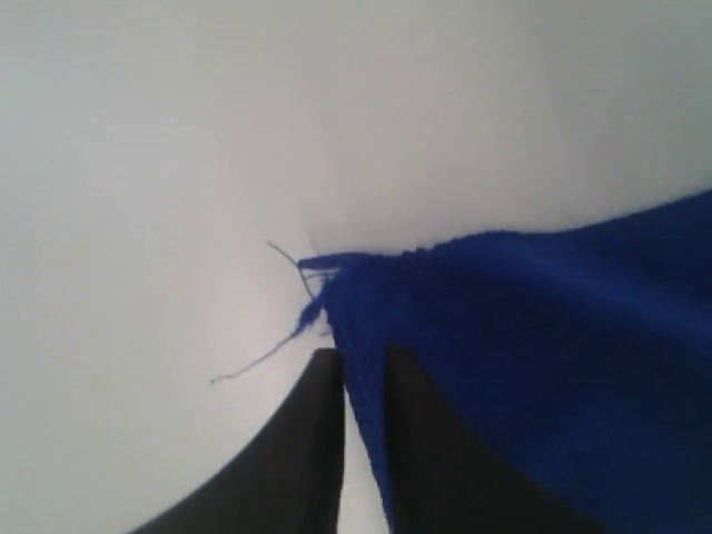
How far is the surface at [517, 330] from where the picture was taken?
0.151m.
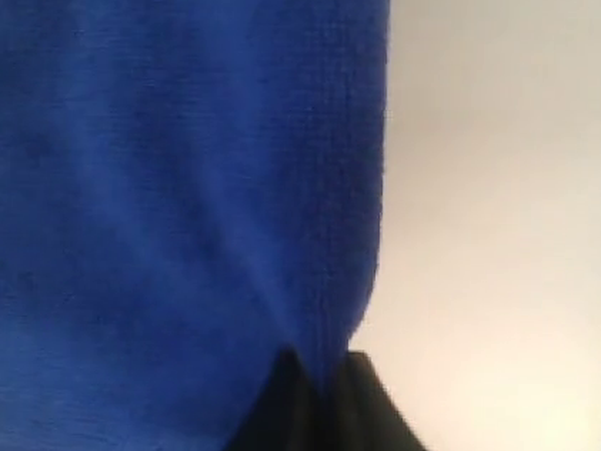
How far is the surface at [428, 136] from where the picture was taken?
0.179m.
